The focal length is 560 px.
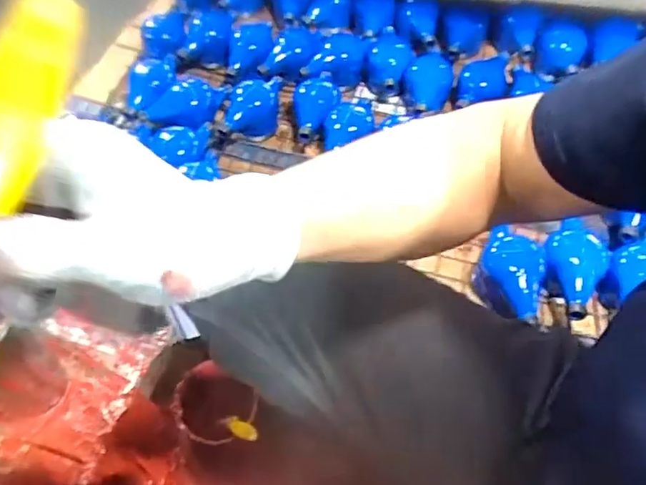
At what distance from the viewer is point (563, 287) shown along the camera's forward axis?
0.76m

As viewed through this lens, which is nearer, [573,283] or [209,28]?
[573,283]

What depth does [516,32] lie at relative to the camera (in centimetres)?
106.6

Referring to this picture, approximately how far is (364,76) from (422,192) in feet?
2.38

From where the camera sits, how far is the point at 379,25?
3.541ft

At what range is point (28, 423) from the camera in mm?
551

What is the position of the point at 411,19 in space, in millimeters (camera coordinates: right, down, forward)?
(165, -413, 1044)

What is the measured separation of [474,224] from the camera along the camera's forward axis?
1.163 feet

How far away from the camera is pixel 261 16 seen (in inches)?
43.21

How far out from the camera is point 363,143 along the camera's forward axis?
34.5 centimetres

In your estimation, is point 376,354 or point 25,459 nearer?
point 376,354

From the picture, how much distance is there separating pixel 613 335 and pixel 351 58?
0.80m

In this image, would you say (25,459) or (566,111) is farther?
(25,459)

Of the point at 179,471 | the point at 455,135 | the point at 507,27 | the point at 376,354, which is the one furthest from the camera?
the point at 507,27

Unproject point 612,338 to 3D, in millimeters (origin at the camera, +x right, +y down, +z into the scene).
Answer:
(146, 48, 287)

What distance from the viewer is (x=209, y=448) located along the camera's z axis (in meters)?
0.68

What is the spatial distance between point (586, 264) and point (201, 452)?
545mm

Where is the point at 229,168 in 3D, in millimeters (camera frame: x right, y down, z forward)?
(-155, -123, 918)

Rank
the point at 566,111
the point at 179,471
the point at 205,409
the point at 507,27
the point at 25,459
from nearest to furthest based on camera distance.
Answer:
the point at 566,111, the point at 25,459, the point at 179,471, the point at 205,409, the point at 507,27

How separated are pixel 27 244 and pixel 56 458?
0.45m

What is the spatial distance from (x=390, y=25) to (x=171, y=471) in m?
0.84

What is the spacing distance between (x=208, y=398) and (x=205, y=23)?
0.66m

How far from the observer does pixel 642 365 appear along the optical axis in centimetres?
25.6
